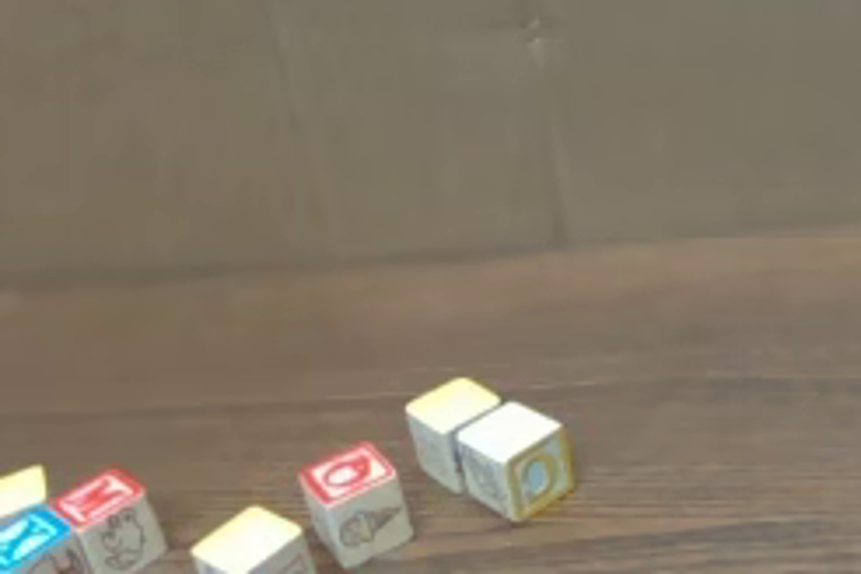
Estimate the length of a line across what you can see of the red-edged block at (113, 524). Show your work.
Actual span ≈ 4.2 cm
Opposite edges: (87, 480), (141, 570)
Apparent span = √((141 - 87)² + (570 - 480)²) = 105 px
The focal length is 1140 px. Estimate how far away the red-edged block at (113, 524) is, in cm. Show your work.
Distance = focal length · actual span / apparent span = 1140 · 4.2 / 105 = 45.6 cm
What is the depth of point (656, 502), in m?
0.423
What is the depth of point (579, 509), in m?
0.429
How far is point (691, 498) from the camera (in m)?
0.419
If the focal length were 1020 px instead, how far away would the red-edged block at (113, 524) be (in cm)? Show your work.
Distance = focal length · actual span / apparent span = 1020 · 4.2 / 105 = 40.8 cm
